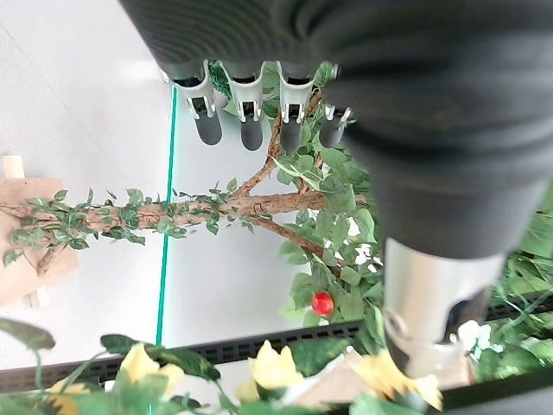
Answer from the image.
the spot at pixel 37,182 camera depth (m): 0.738
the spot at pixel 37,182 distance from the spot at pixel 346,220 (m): 0.828
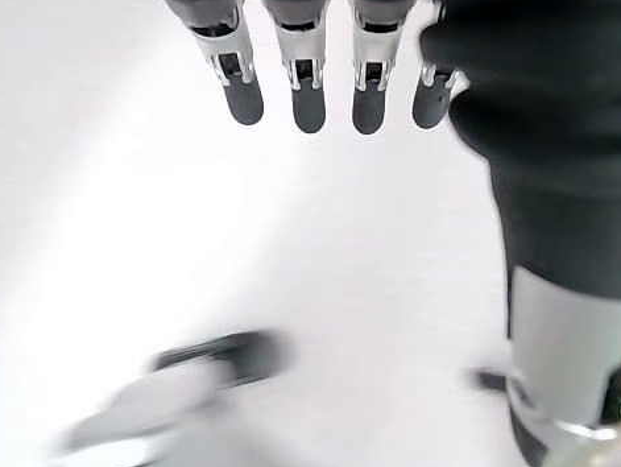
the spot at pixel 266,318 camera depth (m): 0.578
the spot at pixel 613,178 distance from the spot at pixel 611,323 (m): 0.028
